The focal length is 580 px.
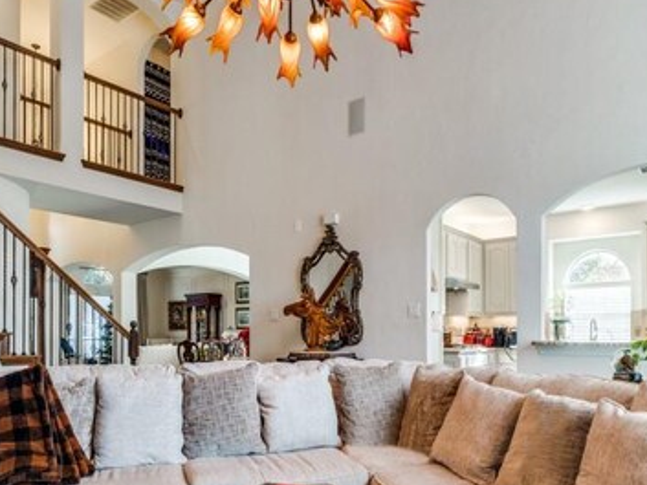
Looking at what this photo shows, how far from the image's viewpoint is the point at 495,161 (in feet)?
16.0

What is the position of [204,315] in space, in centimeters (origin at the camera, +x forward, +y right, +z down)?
(967, -199, 125)

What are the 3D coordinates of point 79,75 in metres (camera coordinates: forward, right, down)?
(6.40, -2.60, -1.75)

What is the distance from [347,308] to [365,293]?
231mm

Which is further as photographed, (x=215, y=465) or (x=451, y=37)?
(x=451, y=37)

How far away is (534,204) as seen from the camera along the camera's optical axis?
4606 millimetres

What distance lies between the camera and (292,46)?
2.86 meters

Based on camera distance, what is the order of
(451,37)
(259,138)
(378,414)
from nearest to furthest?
(378,414) → (451,37) → (259,138)

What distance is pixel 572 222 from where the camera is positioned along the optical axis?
7.77 meters

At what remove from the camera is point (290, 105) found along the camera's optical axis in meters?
6.48

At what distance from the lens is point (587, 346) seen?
4.23m

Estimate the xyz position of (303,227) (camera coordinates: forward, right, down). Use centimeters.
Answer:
(619, -21, -14)

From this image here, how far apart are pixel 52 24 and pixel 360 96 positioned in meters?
3.40

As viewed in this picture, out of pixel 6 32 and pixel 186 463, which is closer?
pixel 186 463

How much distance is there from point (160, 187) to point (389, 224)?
308 centimetres

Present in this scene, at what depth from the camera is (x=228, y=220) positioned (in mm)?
6892

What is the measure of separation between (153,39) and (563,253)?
244 inches

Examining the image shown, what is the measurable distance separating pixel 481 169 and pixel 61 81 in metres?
4.37

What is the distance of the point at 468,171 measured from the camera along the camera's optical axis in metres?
5.03

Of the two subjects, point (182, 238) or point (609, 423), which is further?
point (182, 238)

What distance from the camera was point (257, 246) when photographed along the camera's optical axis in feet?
21.5

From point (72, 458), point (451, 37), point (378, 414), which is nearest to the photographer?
point (72, 458)

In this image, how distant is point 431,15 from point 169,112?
3.69 metres
